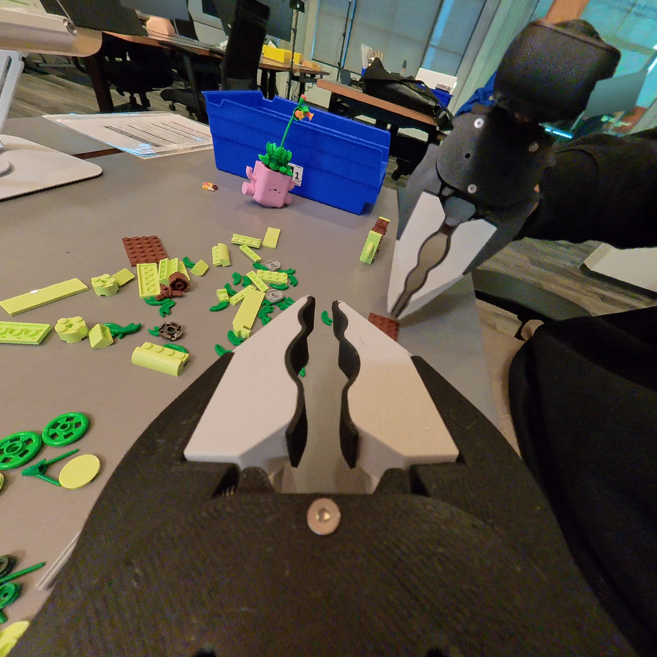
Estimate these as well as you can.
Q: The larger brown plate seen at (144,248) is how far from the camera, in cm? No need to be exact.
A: 28 centimeters.
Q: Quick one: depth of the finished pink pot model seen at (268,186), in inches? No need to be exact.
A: 15 inches.
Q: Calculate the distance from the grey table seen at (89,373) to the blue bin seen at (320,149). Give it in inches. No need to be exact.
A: 16 inches.
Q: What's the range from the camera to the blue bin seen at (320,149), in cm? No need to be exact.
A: 42 centimeters.
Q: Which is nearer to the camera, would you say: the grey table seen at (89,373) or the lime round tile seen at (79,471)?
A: The lime round tile.
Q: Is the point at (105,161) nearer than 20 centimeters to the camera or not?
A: Nope.
